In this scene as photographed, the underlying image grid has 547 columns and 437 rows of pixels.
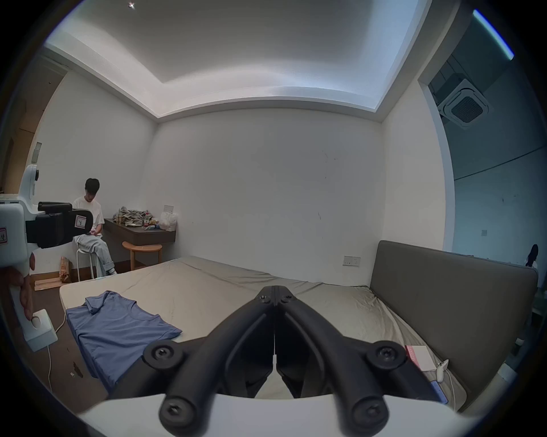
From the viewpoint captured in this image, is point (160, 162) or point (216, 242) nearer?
point (216, 242)

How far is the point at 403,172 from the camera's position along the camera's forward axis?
1083 mm

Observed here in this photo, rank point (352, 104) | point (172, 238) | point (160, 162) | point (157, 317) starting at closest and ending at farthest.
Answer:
point (157, 317) → point (352, 104) → point (172, 238) → point (160, 162)

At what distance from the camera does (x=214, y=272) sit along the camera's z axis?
53.07 inches

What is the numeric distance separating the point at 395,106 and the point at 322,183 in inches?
47.39

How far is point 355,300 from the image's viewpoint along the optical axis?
1.081 m

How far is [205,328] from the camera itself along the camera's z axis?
0.605 m

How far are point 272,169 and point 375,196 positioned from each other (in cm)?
110.3

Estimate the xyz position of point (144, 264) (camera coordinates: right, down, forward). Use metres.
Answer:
(-1.389, 0.486, 1.329)

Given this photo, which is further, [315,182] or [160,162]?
[160,162]

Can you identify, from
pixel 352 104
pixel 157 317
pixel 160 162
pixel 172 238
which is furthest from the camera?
pixel 160 162

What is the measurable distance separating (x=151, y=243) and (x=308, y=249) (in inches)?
64.41

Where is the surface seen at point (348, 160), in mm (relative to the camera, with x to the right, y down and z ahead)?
(782, -606, 1497)

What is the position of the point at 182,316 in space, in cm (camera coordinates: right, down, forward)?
(-46.1, 49.3, 63.6)

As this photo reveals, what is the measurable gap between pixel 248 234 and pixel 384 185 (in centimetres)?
152.6

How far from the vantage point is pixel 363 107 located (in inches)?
53.16

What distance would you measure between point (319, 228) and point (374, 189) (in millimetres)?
724

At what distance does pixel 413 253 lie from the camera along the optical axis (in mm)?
793

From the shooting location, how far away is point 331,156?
152.6 centimetres

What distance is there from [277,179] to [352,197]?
0.774 meters

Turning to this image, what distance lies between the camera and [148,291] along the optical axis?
0.743 metres

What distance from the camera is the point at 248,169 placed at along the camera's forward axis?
65.17 inches

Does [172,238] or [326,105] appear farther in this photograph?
[172,238]
